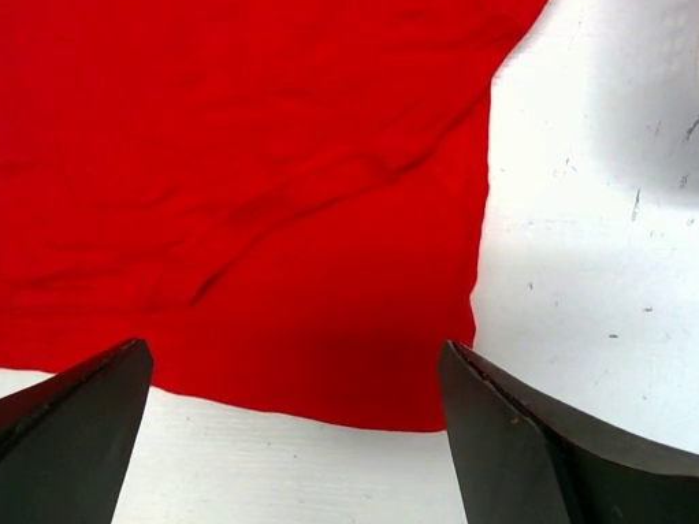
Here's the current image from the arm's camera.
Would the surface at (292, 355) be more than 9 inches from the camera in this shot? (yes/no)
Yes.
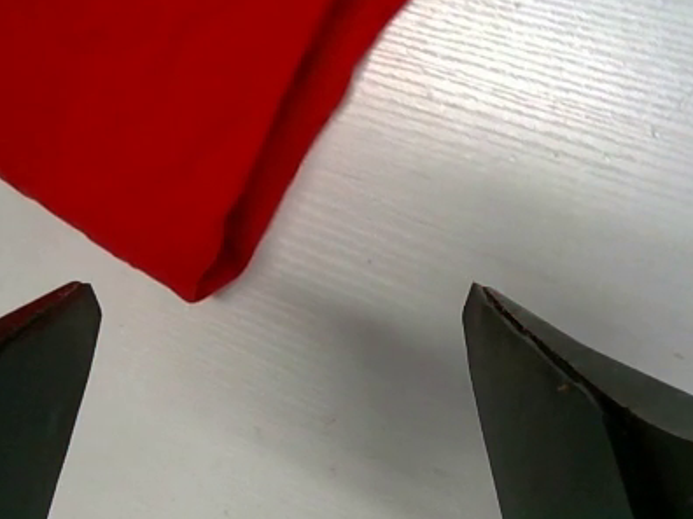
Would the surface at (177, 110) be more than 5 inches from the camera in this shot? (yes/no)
Yes.
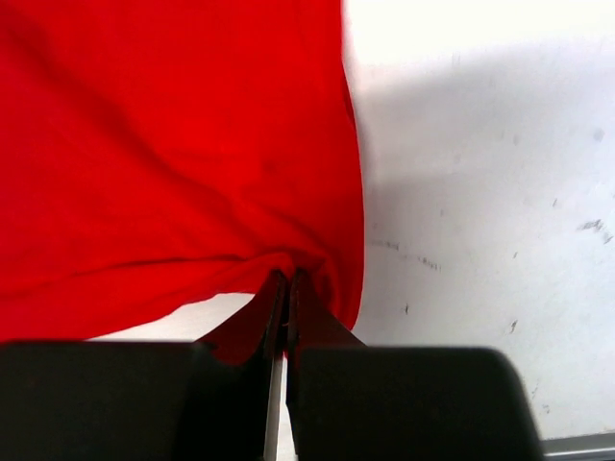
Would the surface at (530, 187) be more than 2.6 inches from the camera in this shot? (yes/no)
Yes.
